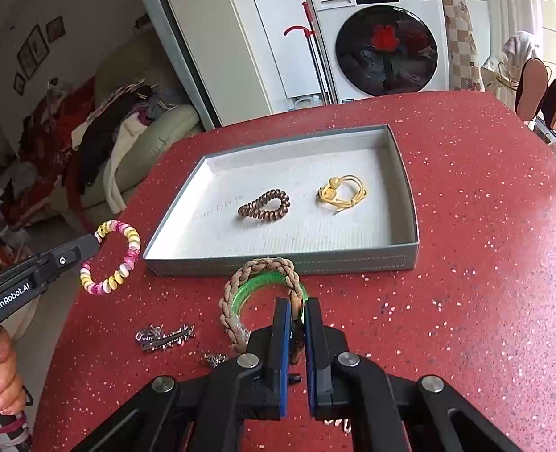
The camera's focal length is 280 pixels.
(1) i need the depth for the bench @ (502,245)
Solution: 0.197 metres.
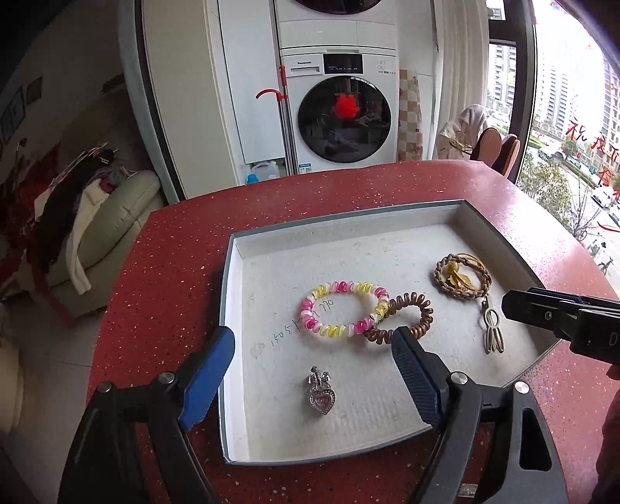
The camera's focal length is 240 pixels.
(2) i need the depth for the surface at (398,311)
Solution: 0.192 metres.
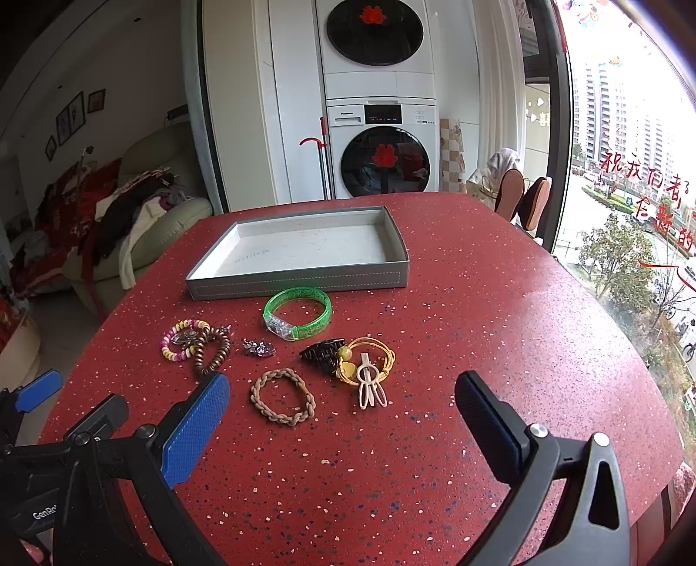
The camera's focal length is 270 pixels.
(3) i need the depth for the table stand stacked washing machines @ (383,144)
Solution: 1.243 metres.
